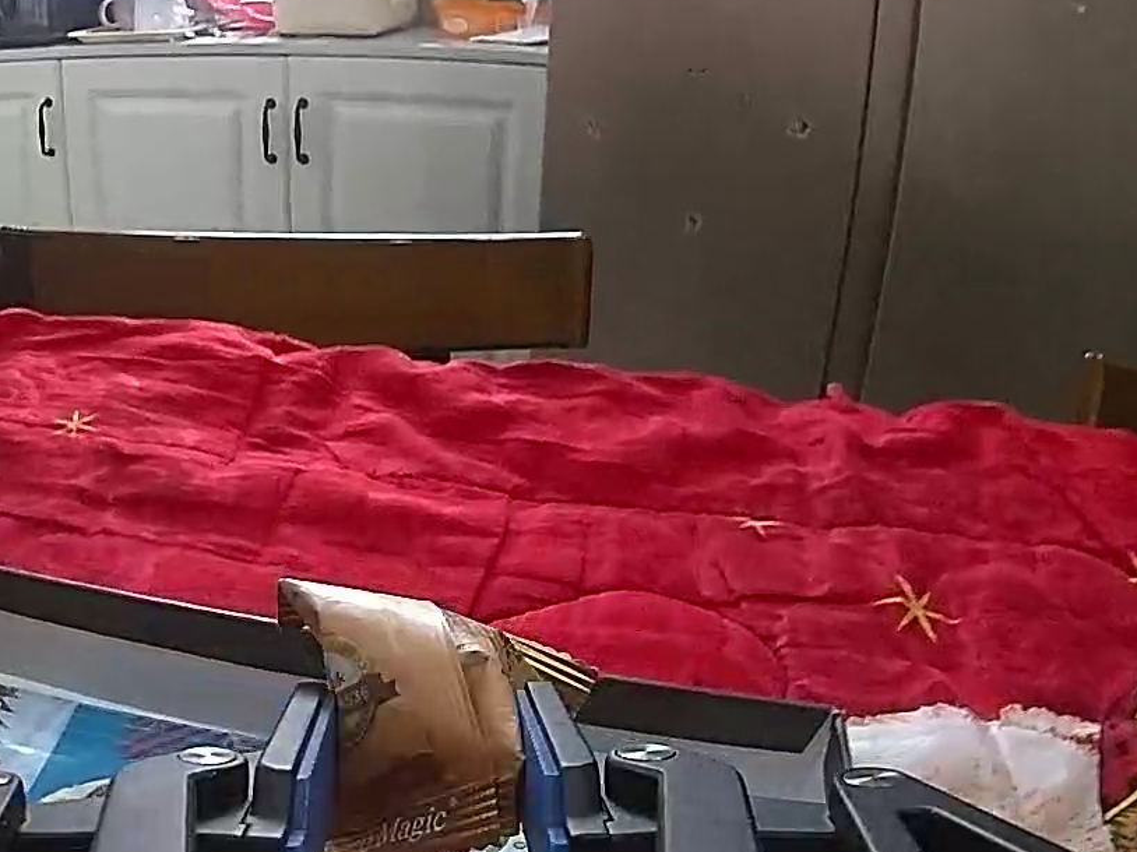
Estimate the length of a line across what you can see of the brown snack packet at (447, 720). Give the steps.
Actual size ≈ 3.4 cm
Endpoints: (429, 602), (467, 848)
Size in pixels = √((467 - 429)² + (848 - 602)²) = 249 px
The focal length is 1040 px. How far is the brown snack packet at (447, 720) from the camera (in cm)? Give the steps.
Depth = focal length · actual size / size in pixels = 1040 · 3.4 / 249 = 14.2 cm
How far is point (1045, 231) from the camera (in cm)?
112.2
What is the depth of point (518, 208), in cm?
164.5
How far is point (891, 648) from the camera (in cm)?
31.3
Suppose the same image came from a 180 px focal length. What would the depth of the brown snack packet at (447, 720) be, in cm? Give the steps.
Depth = focal length · actual size / size in pixels = 180 · 3.4 / 249 = 2.5 cm
